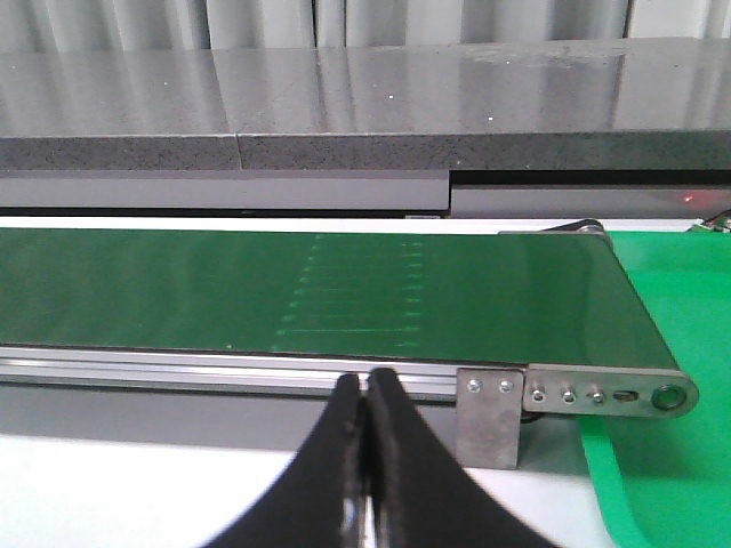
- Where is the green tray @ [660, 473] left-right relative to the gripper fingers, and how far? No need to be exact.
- right by 6 in
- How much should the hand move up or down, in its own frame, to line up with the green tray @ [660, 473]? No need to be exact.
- down by 6 in
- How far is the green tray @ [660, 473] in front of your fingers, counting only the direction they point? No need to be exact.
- 6 in
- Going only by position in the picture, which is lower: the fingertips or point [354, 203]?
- the fingertips
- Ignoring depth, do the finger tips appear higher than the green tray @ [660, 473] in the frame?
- yes
